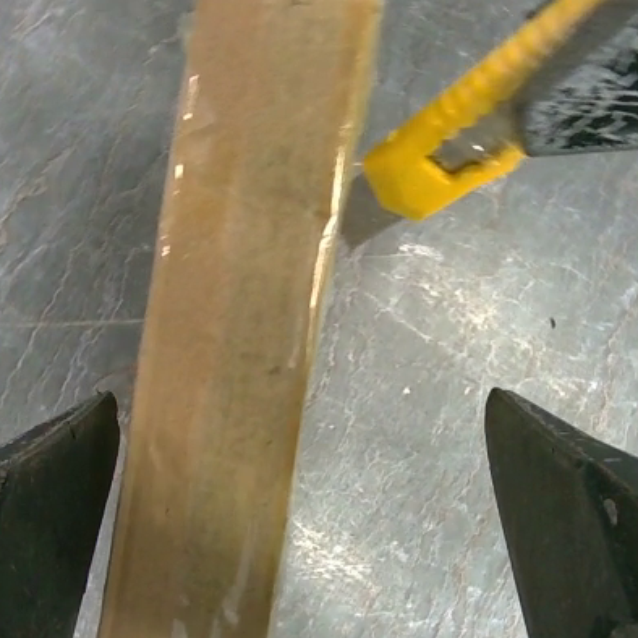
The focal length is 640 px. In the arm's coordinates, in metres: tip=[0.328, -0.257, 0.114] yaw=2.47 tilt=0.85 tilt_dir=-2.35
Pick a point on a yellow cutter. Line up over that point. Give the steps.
Yellow cutter: at (413, 182)
Going straight down, the gripper lands at: (299, 411)
Error right in the picture ≈ 0.024 m
Error up in the picture ≈ 0.051 m
Picture right, in the arm's axes = (cos(yaw), sin(yaw)) = (cos(2.47), sin(2.47)) = (-0.783, 0.622)
Picture up, in the arm's axes = (-sin(yaw), cos(yaw)) = (-0.622, -0.783)
Move = error right · picture right + error up · picture up = 0.024 · (-0.783, 0.622) + 0.051 · (-0.622, -0.783) = (-0.051, -0.025) m
Target = tip + move = (0.328, -0.257) + (-0.051, -0.025) = (0.277, -0.282) m
Distance to move = √((-0.051)² + (-0.025)²) = 0.057 m
Lined up to begin with (within 0.02 m)? 0.057 ≥ 0.02, so no
